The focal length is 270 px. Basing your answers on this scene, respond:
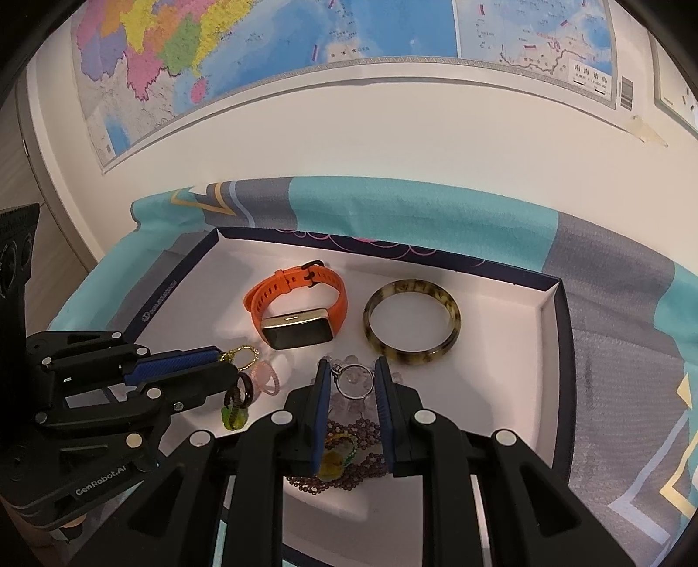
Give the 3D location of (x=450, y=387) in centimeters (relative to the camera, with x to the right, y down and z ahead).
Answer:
(5.6, 4.8, 13.6)

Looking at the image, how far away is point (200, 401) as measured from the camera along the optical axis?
0.108m

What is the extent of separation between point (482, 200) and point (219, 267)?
0.247 metres

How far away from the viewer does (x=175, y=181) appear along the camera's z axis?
0.331m

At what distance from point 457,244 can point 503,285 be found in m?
0.072

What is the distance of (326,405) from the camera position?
0.304 ft

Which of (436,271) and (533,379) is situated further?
(436,271)

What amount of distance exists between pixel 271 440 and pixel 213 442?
19 mm

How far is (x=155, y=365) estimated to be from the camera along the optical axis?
107 mm

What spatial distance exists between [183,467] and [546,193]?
0.276 meters

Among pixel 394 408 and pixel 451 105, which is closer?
pixel 394 408

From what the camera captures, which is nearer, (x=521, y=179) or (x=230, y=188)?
(x=521, y=179)

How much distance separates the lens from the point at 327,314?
152mm

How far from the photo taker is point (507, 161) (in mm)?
167

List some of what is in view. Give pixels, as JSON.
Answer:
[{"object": "mottled bangle", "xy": [412, 322]}, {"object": "silver ring", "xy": [354, 380]}]

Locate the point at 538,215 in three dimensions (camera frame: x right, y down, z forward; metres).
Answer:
(0.155, -0.071, 0.172)

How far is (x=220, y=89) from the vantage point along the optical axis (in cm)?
19.7

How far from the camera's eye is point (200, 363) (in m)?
0.125
